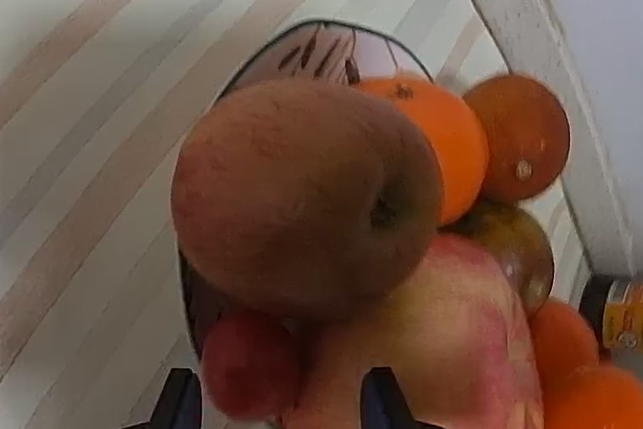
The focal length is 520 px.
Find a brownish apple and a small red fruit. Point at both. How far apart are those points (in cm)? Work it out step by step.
Brownish apple: pixel (297, 192), depth ≈ 10.2 cm
Small red fruit: pixel (253, 366), depth ≈ 13.5 cm
Offset across the image ≈ 4.4 cm
Depth offset = 13.5 - 10.2 = 3.3 cm
Distance = √(offset across the image² + depth offset²) = √(4.4² + 3.3²) = 5.5 cm
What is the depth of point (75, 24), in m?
0.147
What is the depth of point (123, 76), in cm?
15.9
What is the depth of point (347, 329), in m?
0.140
